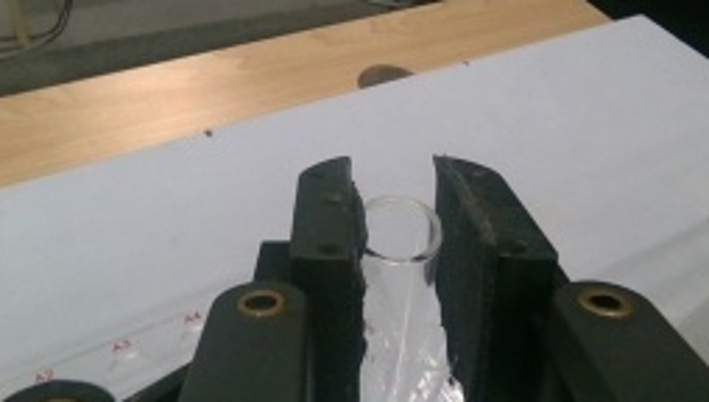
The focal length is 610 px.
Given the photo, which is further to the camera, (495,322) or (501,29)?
(501,29)

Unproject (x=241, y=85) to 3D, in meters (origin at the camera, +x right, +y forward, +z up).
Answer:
(-0.081, 0.430, 0.083)

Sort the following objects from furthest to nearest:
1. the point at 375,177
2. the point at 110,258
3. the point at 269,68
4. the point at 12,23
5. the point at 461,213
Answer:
1. the point at 12,23
2. the point at 269,68
3. the point at 375,177
4. the point at 110,258
5. the point at 461,213

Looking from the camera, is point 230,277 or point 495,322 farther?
point 230,277

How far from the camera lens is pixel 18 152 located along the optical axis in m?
0.36

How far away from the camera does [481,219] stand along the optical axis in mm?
87

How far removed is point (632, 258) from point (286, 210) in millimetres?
195

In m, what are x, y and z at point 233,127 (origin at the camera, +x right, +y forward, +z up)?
(-0.075, 0.370, 0.045)

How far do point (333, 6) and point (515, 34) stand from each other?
1342 mm

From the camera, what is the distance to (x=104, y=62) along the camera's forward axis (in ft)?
4.83

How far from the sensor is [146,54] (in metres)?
1.52

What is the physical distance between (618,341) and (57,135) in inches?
14.96

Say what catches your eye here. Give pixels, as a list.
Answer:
- uncapped glass test tube [392,314]

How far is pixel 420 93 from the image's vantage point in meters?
0.42

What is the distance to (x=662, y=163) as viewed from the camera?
404 millimetres

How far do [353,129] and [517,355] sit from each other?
0.31 meters

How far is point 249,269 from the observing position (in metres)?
0.30

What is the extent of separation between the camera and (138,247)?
30.3cm
